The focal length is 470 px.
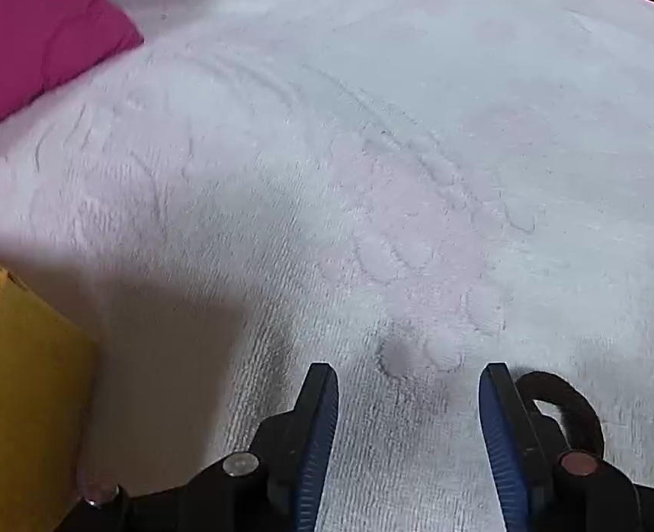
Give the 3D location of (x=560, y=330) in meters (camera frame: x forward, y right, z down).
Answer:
(0.173, 0.094, 0.027)

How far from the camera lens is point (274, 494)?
0.08 metres

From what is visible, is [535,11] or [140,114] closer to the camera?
[140,114]

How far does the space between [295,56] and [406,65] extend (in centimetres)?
7.2

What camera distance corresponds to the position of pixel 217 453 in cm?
14.9

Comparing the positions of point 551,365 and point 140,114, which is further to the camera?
point 140,114

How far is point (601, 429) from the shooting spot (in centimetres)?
15.1

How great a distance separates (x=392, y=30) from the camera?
1.005 feet

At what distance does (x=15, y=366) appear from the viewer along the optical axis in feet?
0.38

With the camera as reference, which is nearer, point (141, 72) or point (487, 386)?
point (487, 386)

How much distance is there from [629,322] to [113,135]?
284mm

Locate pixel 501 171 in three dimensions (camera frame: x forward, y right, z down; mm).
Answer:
(216, 85, -47)

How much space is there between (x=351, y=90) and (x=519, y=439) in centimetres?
22.0

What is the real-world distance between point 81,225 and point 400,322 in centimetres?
15.9

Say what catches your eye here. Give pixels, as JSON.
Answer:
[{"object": "black ring", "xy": [565, 407]}]

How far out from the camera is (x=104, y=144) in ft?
0.79

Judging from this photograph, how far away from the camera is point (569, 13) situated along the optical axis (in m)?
0.31

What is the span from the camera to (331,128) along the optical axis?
0.23 metres
